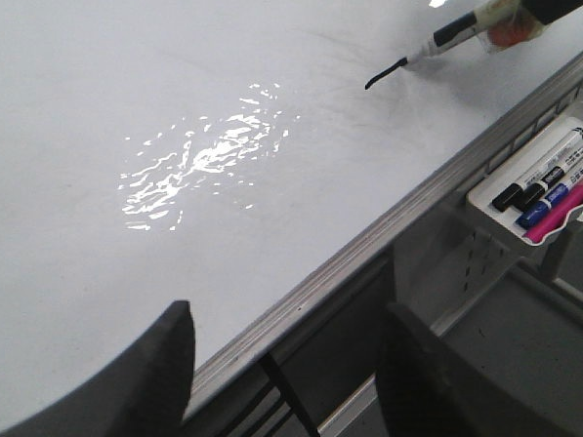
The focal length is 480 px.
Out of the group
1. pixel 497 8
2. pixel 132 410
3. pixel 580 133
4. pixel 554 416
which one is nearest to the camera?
pixel 132 410

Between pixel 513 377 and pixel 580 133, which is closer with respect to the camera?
pixel 580 133

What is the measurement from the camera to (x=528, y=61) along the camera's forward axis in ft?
1.218

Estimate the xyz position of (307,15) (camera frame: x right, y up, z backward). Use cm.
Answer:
(1.0, 13.0, -30.3)

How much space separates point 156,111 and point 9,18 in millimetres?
84

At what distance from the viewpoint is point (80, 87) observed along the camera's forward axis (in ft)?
0.845

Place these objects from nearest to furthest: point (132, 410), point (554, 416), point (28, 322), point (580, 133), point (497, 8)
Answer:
point (132, 410) < point (28, 322) < point (497, 8) < point (580, 133) < point (554, 416)

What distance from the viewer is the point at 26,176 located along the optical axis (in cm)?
25.0

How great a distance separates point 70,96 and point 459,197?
0.377 meters

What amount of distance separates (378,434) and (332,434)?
43.1cm

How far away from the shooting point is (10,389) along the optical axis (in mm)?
250

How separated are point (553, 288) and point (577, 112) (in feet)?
2.173

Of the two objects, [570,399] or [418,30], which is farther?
[570,399]

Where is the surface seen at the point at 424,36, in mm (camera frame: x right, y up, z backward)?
(93, 128, -336)

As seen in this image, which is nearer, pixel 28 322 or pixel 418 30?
pixel 28 322

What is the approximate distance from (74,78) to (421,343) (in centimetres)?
23.7

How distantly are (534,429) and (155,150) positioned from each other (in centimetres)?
24.5

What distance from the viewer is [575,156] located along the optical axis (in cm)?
51.6

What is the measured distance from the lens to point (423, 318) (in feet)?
2.101

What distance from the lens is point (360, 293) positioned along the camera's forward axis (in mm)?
467

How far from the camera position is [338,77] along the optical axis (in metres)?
0.315

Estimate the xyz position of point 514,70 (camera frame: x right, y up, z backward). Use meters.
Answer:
(0.169, 0.113, -0.367)

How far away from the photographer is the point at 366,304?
497 millimetres
